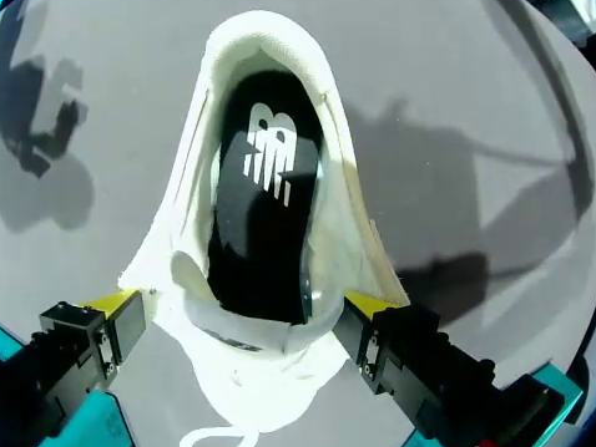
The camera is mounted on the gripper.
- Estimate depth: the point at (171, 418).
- 22.9 cm.
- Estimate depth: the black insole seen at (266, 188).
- 15.7 cm.
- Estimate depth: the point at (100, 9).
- 15.2 cm.
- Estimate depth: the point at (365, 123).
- 19.3 cm.
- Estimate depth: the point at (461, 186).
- 20.7 cm.
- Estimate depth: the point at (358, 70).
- 18.6 cm.
